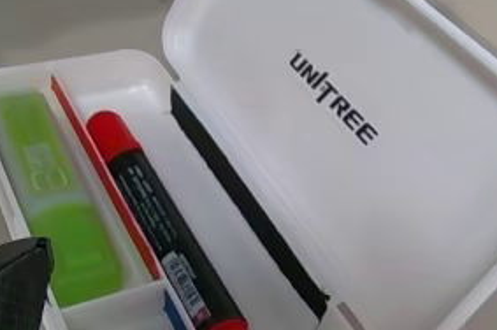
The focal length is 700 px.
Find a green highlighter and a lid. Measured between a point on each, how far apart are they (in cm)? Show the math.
Green highlighter: at (58, 209), depth ≈ 23.8 cm
Lid: at (394, 148), depth ≈ 22.0 cm
Difference across the image ≈ 11.2 cm
Depth difference = 23.8 − 22.0 = 1.8 cm
Straight-line distance = √(difference across the image² + depth difference²) = √(11.2² + 1.8²) = 11.3 cm
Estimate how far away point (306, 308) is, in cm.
24.6
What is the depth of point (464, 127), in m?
0.200
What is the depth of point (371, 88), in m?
0.229
